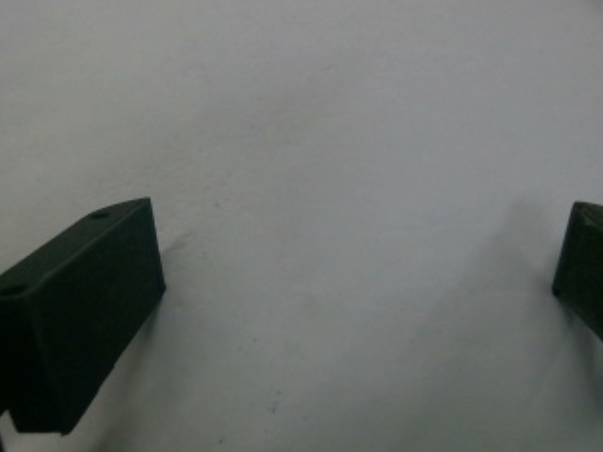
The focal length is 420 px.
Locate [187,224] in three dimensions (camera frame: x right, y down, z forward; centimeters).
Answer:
(-2.8, 0.0, 10.6)

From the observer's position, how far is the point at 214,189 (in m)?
0.110

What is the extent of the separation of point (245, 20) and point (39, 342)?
115 mm

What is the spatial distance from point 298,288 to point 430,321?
0.031m

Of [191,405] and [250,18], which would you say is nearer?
[191,405]

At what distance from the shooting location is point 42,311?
0.195 feet

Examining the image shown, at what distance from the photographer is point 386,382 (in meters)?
0.088

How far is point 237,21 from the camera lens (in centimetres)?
13.6

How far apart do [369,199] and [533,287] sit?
1.78 inches

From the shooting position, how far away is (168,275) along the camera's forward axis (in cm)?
10.1

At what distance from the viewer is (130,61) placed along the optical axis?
130 mm

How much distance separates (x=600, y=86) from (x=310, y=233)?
102 millimetres

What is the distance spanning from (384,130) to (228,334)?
0.225 ft

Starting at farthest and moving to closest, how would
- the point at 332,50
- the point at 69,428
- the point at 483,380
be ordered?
1. the point at 332,50
2. the point at 483,380
3. the point at 69,428

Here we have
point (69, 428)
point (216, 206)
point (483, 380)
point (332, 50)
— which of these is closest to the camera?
point (69, 428)

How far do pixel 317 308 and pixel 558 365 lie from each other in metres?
0.055

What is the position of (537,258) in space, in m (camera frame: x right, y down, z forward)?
(0.059, 0.008, 0.098)

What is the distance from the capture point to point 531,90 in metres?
0.121

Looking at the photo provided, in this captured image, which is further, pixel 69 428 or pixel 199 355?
pixel 199 355

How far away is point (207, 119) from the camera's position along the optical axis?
0.393ft

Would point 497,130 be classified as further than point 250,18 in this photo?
No

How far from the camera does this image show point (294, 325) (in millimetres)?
94

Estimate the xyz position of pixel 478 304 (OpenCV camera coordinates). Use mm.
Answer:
(41, 18, 94)
